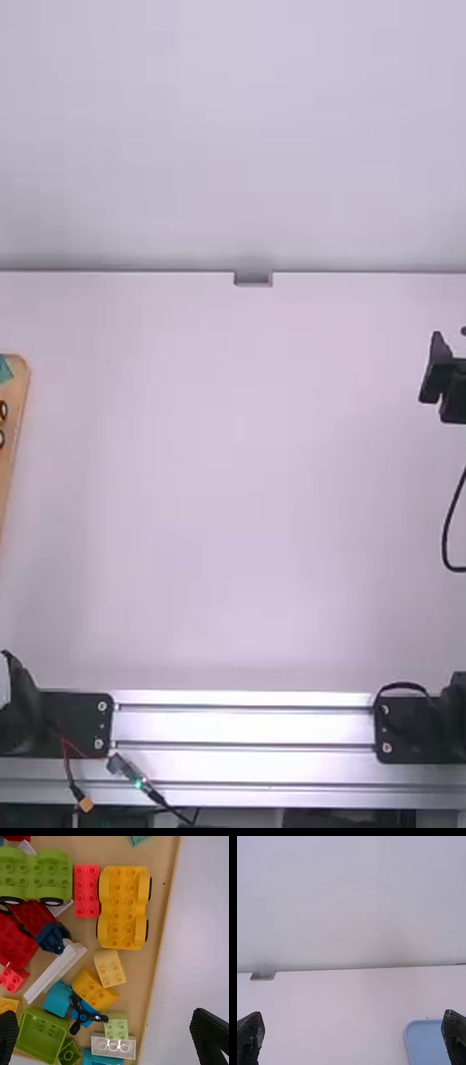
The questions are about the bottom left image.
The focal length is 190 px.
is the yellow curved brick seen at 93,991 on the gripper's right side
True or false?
False
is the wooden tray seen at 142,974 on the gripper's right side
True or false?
True
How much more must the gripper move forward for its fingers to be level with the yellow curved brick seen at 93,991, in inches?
5.1 in
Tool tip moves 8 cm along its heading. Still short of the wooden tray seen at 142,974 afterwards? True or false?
True
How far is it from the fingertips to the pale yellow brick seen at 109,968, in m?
0.144 m
